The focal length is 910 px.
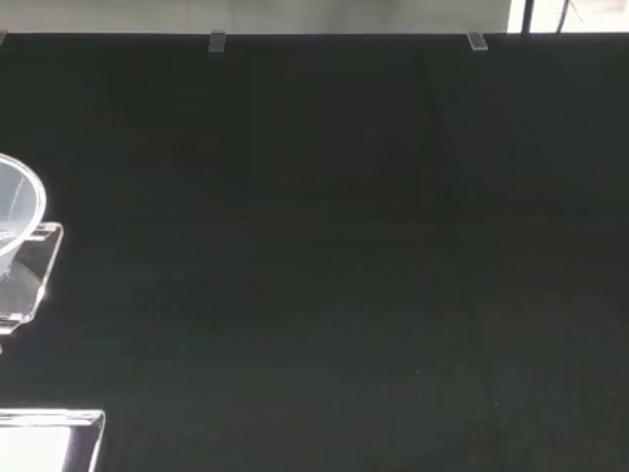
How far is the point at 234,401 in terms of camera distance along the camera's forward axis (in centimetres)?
63.2

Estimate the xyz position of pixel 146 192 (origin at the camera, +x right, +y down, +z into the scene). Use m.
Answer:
(-0.150, -0.039, 0.815)

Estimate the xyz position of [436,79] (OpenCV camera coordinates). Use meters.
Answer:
(0.131, -0.168, 0.976)

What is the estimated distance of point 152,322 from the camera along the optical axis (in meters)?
0.690

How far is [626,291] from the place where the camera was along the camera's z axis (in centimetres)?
72.7

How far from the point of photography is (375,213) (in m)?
0.796

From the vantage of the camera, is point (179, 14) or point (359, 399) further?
point (179, 14)

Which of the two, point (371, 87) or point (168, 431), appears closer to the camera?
point (168, 431)

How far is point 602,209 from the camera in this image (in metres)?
0.808

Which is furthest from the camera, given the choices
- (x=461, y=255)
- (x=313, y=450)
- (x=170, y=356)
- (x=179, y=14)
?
(x=179, y=14)

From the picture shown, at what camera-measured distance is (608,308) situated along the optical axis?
0.710 meters

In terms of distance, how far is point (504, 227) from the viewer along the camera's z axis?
0.785m

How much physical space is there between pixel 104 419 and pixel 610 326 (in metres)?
0.381

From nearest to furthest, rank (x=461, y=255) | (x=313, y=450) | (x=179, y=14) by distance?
1. (x=313, y=450)
2. (x=461, y=255)
3. (x=179, y=14)

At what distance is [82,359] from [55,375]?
0.022 m

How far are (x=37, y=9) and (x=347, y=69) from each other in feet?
1.645

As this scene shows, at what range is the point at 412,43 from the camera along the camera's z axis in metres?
1.035

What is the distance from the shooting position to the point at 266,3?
124.6 centimetres

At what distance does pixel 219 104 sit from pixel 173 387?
1.240ft

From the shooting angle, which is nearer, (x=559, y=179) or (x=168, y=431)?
(x=168, y=431)

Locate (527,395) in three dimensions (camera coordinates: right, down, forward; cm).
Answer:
(15.0, 11.3, 64.1)

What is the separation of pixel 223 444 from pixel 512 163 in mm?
412

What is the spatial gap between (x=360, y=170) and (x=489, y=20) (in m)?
0.521
